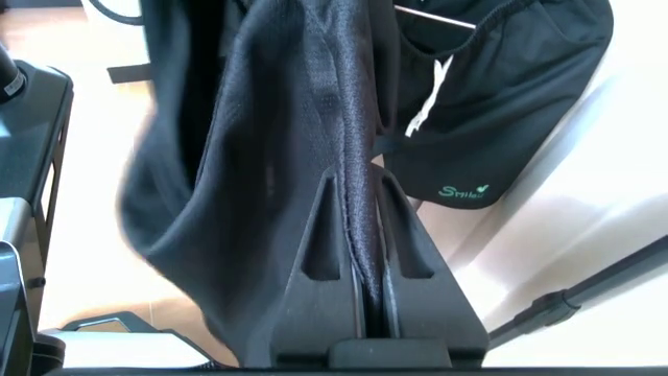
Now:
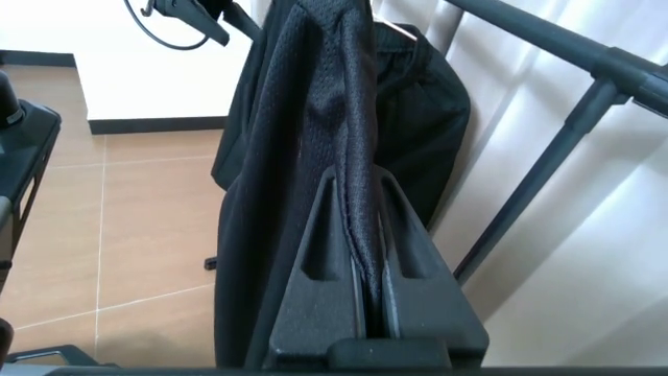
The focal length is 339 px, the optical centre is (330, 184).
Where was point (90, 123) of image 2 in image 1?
[109, 71]
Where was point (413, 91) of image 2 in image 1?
[530, 14]
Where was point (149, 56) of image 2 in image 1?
out of view
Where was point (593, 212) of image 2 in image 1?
out of view
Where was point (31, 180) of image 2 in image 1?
[50, 167]
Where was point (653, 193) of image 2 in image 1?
out of view
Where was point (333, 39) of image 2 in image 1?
moved
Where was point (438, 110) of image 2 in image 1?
[563, 40]
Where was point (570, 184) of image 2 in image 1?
out of view
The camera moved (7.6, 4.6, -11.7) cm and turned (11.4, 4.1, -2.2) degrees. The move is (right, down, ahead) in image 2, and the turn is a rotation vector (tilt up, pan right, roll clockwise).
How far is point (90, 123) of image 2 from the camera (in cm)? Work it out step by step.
In image 1: (109, 71)
Lens distortion: small
With the camera's turn undone = (109, 71) rotated by (-11.4, -4.1, 2.2) degrees = (88, 130)
Parallax in y = 130 - 123 = 7 px, too small to triangulate
Estimated depth: about 162.1 cm
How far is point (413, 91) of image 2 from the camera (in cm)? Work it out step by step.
In image 1: (530, 14)
Lens distortion: small
With the camera's turn undone = (530, 14) rotated by (-11.4, -4.1, 2.2) degrees = (490, 103)
Parallax in x = 490 - 413 = 77 px
Pixels from centre = 490 - 330 = 160 px
Depth = (focal length * move right - pixels from centre * move ahead) / parallax = (339 * 7.6 - 160 * (-11.7)) / 77 = (2576.4 - (-1872)) / 77 = 4448.4 / 77 = 57.8 cm
